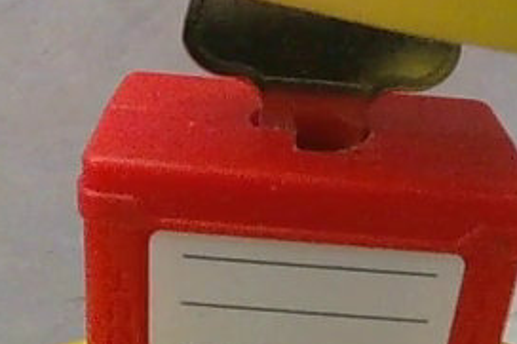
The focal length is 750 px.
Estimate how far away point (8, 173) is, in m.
0.273
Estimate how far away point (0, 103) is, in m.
0.291
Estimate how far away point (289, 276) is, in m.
0.061
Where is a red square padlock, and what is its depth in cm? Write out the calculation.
Position in the image: (301, 306)
Edge pixels: (88, 298), (501, 330)
Size in pixels = sqrt((501 - 88)**2 + (330 - 298)**2) = 414 px
Physical size ~ 3.6 cm
Depth = focal length * physical size / size in pixels = 750 * 3.6 / 414 = 6.5 cm
